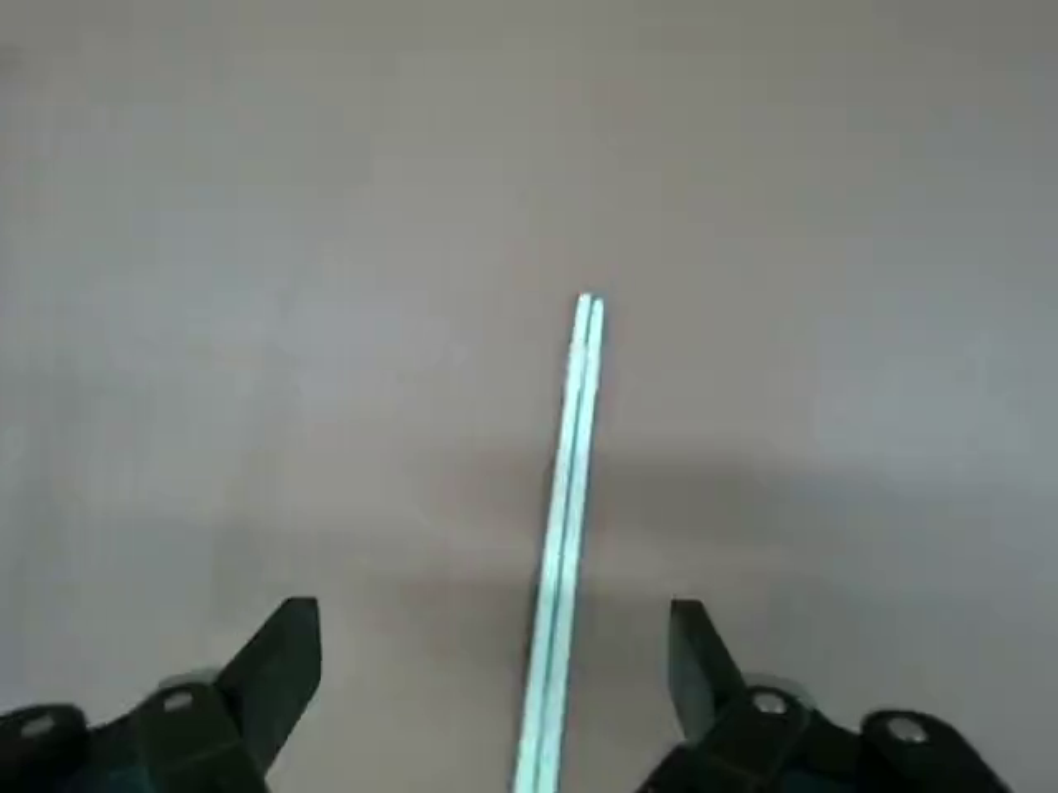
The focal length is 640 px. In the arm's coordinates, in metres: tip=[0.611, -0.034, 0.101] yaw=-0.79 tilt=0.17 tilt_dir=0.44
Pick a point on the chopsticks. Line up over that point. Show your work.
Chopsticks: pixel (562, 531)
Going straight down, the gripper lands at: (501, 540)
Error right in the picture ≈ 0.024 m
Error up in the picture ≈ 0.003 m
Picture right, in the arm's axes = (cos(yaw), sin(yaw)) = (cos(-0.79), sin(-0.79)) = (0.704, -0.710)
Picture up, in the arm's axes = (-sin(yaw), cos(yaw)) = (0.710, 0.704)
Move = error right × picture right + error up × picture up = 0.024 × (0.704, -0.710) + 0.003 × (0.710, 0.704) = (0.019, -0.015) m
Target = tip + move = (0.611, -0.034) + (0.019, -0.015) = (0.630, -0.049) m
Distance to move = √(0.019² + (-0.015)²) = 0.024 m
Lined up before the move (within 0.02 m)? 0.024 ≥ 0.02, so no
